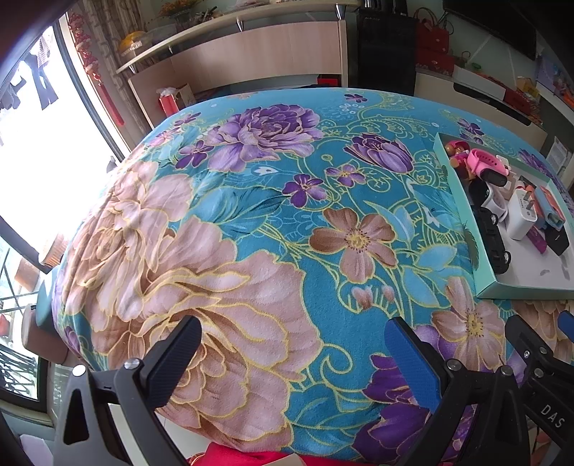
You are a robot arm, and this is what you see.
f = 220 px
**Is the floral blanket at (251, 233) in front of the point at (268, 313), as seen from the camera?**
No.

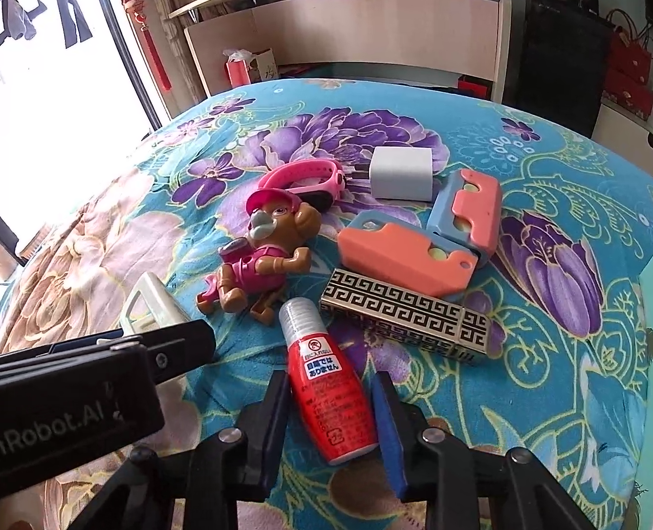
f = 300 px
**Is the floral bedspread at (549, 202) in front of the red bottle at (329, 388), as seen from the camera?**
No.

